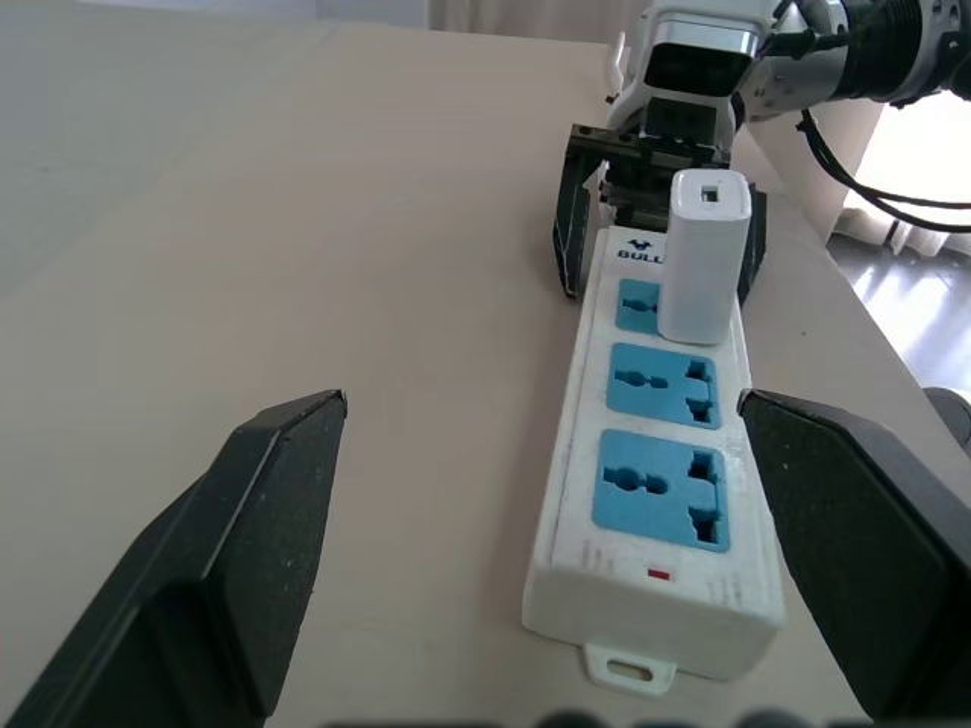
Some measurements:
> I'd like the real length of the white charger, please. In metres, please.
0.055
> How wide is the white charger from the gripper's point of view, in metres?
0.023
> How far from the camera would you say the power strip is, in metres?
0.160
